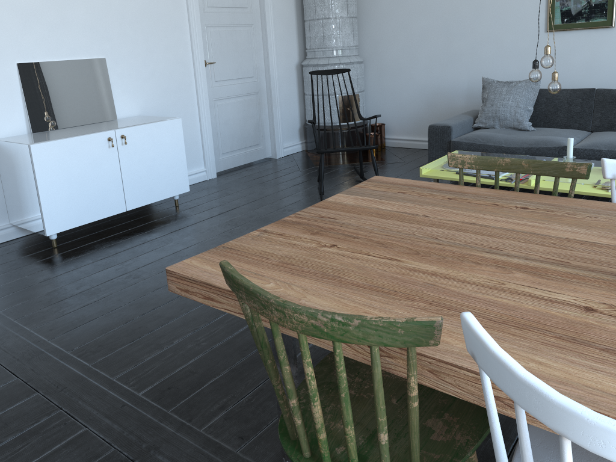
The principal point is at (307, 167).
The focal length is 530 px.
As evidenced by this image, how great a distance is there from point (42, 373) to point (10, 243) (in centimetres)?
193

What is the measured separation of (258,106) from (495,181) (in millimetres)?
4231

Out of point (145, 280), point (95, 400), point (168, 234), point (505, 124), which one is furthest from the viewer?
point (505, 124)

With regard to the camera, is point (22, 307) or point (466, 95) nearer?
point (22, 307)

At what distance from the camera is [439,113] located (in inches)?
230

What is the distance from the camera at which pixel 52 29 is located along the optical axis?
3940 mm

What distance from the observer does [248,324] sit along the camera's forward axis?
106cm

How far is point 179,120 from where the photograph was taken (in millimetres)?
4244

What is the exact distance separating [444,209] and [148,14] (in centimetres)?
374

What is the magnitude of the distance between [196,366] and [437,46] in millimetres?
4533

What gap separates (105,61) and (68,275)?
1912 mm

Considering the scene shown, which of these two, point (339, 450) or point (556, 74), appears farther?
point (556, 74)

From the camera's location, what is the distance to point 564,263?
1209mm

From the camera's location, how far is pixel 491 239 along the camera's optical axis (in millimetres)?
1379

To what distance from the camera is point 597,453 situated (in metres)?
0.59

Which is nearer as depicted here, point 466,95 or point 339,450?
point 339,450

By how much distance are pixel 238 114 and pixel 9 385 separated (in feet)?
12.5

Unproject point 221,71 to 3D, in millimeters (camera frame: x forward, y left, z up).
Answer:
(5362, 874, 977)

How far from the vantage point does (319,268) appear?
1.26m

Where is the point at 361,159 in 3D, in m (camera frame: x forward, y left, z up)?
(4.73, -0.48, 0.08)

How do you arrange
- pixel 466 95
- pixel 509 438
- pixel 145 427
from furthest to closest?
pixel 466 95, pixel 145 427, pixel 509 438

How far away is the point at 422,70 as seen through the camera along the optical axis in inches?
231

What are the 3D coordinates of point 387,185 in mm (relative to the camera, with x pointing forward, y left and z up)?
(1936, -291, -65)
